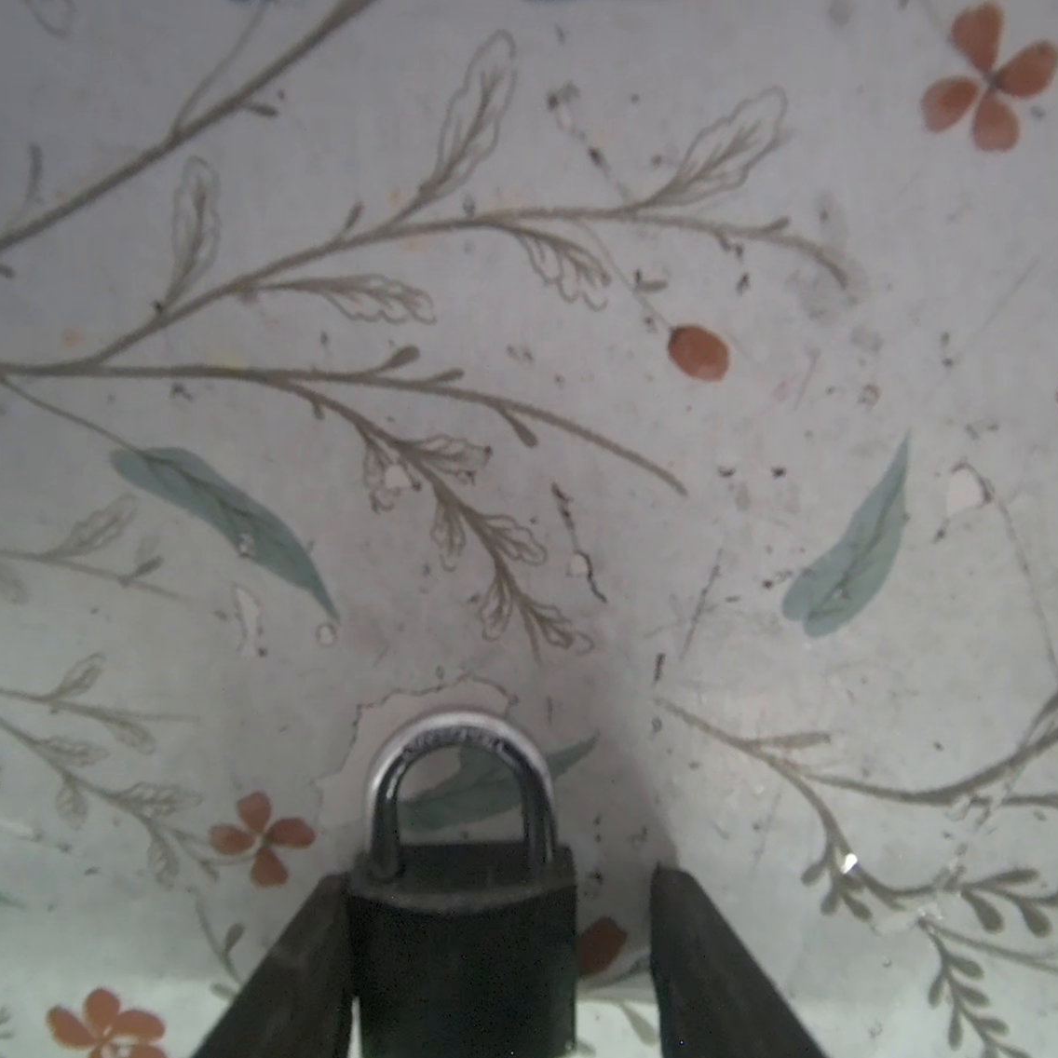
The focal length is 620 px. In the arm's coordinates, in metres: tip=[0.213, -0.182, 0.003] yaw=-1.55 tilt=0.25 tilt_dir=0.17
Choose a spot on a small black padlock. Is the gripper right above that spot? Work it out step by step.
Small black padlock: at (462, 966)
Going straight down, the gripper lands at: (506, 913)
Error right in the picture ≈ -0.006 m
Error up in the picture ≈ 0.001 m
Picture right, in the arm's axes = (cos(yaw), sin(yaw)) = (cos(-1.55), sin(-1.55)) = (0.021, -1.000)
Picture up, in the arm's axes = (-sin(yaw), cos(yaw)) = (1.000, 0.021)
Move = error right · picture right + error up · picture up = -0.006 · (0.021, -1.000) + 0.001 · (1.000, 0.021) = (0.001, 0.006) m
Goal = tip + move = (0.213, -0.182) + (0.001, 0.006) = (0.214, -0.176) m
Length of the move = √(0.001² + 0.006²) = 0.006 m
Lined up (within 0.02 m)? 0.006 < 0.02, so yes
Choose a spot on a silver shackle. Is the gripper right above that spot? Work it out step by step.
Silver shackle: at (457, 764)
Going straight down, the gripper lands at: (506, 913)
Error right in the picture ≈ -0.008 m
Error up in the picture ≈ 0.021 m
Picture right, in the arm's axes = (cos(yaw), sin(yaw)) = (cos(-1.55), sin(-1.55)) = (0.021, -1.000)
Picture up, in the arm's axes = (-sin(yaw), cos(yaw)) = (1.000, 0.021)
Move = error right · picture right + error up · picture up = -0.008 · (0.021, -1.000) + 0.021 · (1.000, 0.021) = (0.021, 0.008) m
Goal = tip + move = (0.213, -0.182) + (0.021, 0.008) = (0.234, -0.174) m
Length of the move = √(0.021² + 0.008²) = 0.022 m
Lined up (within 0.02 m)? 0.022 ≥ 0.02, so no
